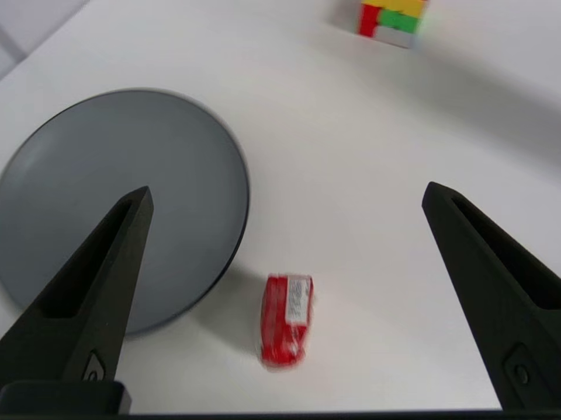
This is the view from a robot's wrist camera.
Q1. how far apart the surface at x=221, y=217 and the surface at x=69, y=117
[cm]
A1. approximately 18.7 centimetres

Q2. What distance is the surface at x=550, y=235 from the camera at? [cm]
A2. approximately 30.7 centimetres

Q3. What's the straight distance from the surface at x=391, y=147 over to the surface at x=399, y=158? [cm]
A3. approximately 1.3 centimetres

Q4. Distance, the surface at x=298, y=85 to the surface at x=550, y=235? [cm]
A4. approximately 25.3 centimetres

Q5. Camera distance of the surface at x=69, y=117? [cm]
A5. approximately 35.7 centimetres

